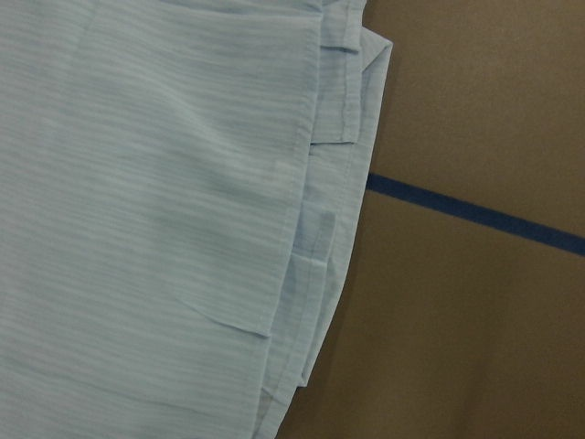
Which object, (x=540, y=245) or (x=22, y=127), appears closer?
(x=540, y=245)

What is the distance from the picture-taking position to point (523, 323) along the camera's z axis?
0.752 feet

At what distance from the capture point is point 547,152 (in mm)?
235

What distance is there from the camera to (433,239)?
0.236m

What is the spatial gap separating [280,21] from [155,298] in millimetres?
177

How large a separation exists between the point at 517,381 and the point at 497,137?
0.134m

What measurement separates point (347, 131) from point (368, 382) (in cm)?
14.1

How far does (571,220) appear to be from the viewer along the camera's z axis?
9.12 inches

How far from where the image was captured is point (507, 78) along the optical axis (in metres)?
0.240

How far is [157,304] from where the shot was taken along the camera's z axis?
0.785 ft

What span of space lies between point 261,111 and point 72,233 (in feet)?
0.429

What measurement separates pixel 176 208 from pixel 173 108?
0.195 ft

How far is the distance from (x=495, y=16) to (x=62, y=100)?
25.9 centimetres

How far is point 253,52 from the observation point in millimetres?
249

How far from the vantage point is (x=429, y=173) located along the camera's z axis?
239 millimetres

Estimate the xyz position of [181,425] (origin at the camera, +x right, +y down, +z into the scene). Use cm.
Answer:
(-6.2, 11.5, 23.3)

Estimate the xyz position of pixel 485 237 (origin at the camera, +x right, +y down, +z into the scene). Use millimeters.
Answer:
(106, 11, 234)

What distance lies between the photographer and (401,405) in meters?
0.230

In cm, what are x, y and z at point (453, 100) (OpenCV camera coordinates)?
(9.1, -6.7, 24.1)
